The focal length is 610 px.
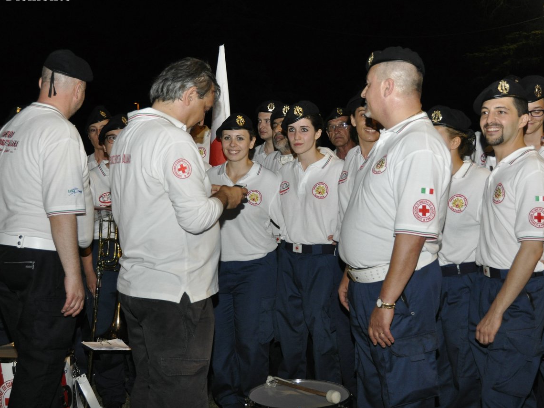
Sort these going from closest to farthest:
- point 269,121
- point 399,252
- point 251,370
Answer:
point 399,252, point 251,370, point 269,121

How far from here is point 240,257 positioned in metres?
5.29

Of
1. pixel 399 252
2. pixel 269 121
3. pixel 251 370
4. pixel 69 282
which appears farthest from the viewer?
pixel 269 121

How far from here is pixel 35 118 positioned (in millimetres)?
3915

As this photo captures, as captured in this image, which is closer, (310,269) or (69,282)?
(69,282)

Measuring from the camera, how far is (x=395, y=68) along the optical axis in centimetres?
341

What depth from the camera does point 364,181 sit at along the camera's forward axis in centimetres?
348

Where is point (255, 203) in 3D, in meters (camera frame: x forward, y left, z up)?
(5.44, 0.15, 0.01)

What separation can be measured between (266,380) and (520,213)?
2367 mm

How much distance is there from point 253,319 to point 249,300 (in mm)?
169

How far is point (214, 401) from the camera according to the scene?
5726mm

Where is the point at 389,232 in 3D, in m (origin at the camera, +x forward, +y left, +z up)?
(3.34, -0.64, -0.15)

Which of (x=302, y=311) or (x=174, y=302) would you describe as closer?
(x=174, y=302)

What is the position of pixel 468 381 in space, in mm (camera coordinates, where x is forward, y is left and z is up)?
(4320, -1399, -1265)

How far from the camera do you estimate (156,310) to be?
3480 mm

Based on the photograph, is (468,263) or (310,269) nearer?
(468,263)

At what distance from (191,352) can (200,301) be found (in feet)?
0.94

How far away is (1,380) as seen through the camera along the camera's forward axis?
4.73 meters

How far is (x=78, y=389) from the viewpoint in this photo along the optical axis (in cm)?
490

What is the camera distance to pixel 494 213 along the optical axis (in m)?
3.97

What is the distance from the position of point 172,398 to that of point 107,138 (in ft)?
10.9

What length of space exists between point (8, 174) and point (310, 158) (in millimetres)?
2544

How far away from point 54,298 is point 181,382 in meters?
1.07
